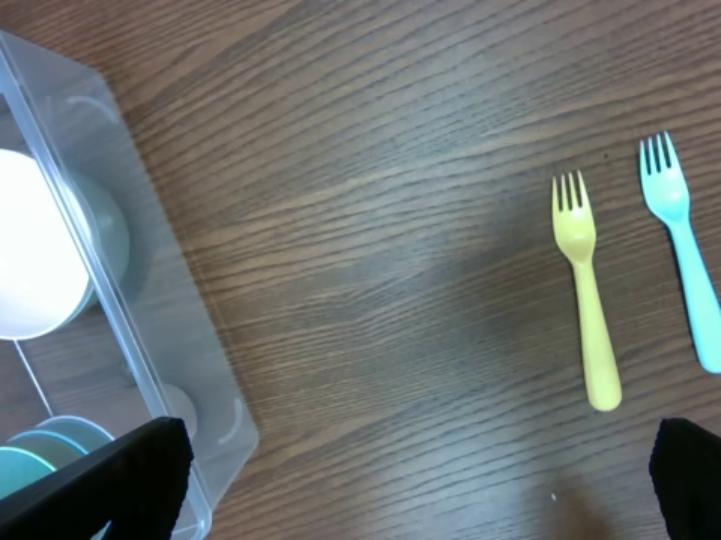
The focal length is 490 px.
Question: For a student exercise: find the displacement, in the gripper frame, from the fingertips to the container at (24, 102). (in mm) Number only. Positive means right and down and forward.
Answer: -197, -46, 183

Question: Compared with the jaws, is the yellow fork at (573, 218) on the left or the right?
Answer: right

Question: how far ahead of the gripper tips is the yellow fork at (573, 218) along its axis
(in mm) Number only.
Answer: 223

Question: Compute the distance from the fingertips to the pale blue fork at (663, 177). (in mm) Number only.
Answer: 269

